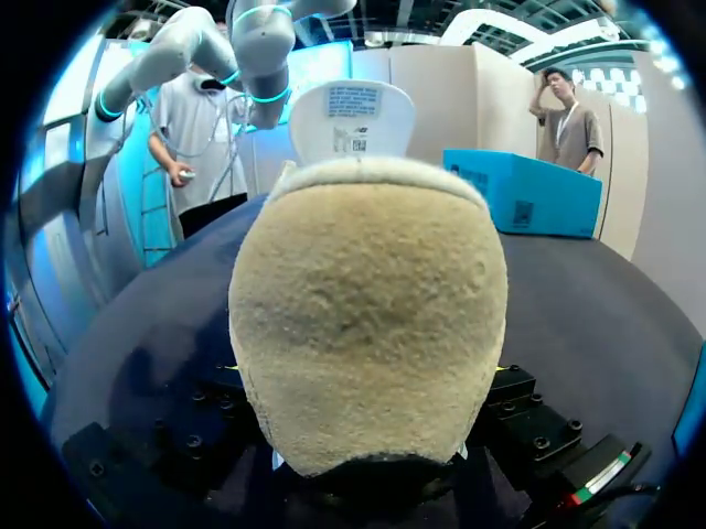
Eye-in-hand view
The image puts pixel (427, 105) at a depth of 140 cm.
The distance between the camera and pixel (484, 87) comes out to 112 cm.
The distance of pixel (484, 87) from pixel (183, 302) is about 195 cm.
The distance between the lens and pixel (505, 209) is 34 cm.
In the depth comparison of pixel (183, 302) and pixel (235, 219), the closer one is pixel (183, 302).
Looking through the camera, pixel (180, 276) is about 25 cm away.
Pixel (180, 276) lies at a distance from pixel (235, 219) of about 27 cm.
